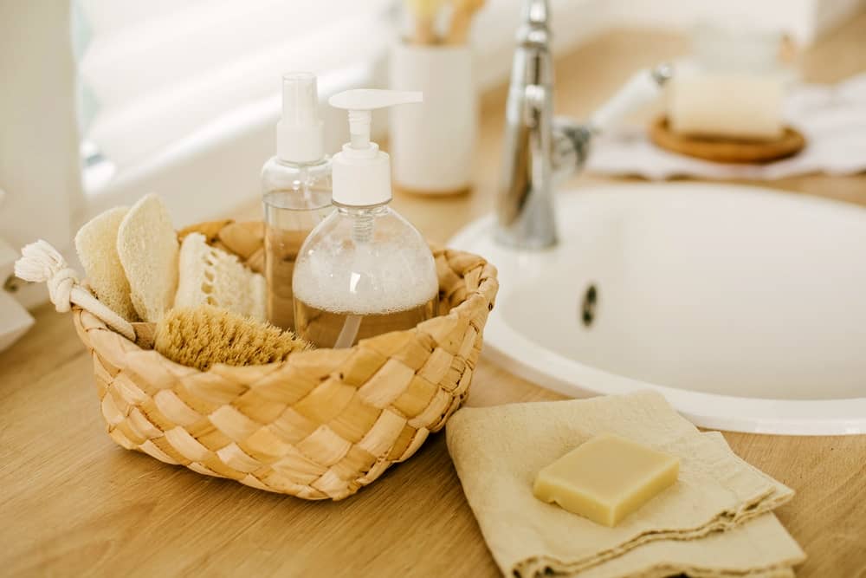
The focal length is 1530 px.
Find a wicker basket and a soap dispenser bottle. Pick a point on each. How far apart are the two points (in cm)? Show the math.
Wicker basket: pixel (299, 394), depth ≈ 76.3 cm
Soap dispenser bottle: pixel (363, 245), depth ≈ 82.5 cm
Offset across the image ≈ 8.2 cm
Depth offset = 82.5 - 76.3 = 6.2 cm
Distance = sqrt(offset across the image^2 + depth offset^2) = sqrt(8.2^2 + 6.2^2) = 10.3 cm
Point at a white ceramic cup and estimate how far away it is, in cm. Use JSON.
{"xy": [434, 120], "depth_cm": 125.7}
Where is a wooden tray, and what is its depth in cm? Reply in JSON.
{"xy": [727, 146], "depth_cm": 136.1}
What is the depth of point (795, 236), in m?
1.256
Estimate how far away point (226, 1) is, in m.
1.206
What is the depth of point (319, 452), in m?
0.783
